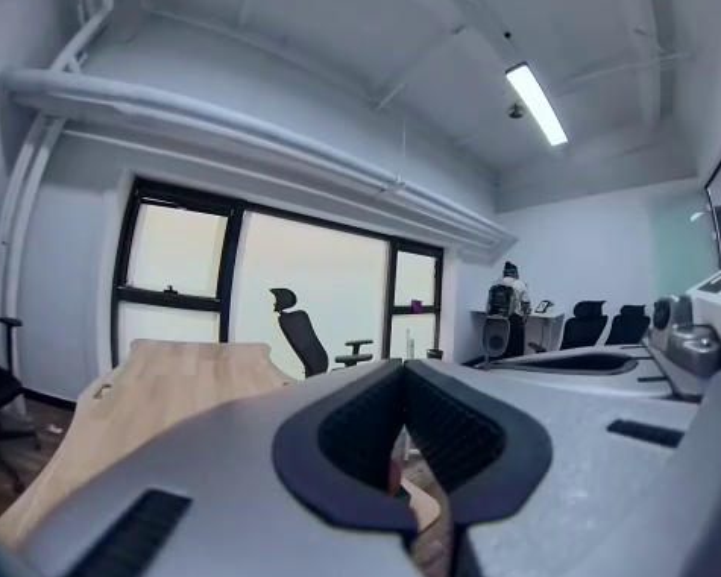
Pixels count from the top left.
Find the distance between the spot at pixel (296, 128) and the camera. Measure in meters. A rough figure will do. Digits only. 1.61
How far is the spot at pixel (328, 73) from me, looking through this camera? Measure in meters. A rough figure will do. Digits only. 1.63
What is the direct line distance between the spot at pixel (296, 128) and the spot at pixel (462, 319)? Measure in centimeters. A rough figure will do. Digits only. 303
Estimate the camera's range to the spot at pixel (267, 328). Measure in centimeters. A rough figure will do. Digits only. 209
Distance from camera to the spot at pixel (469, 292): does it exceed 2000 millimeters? Yes
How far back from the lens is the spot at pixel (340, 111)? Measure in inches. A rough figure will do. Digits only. 70
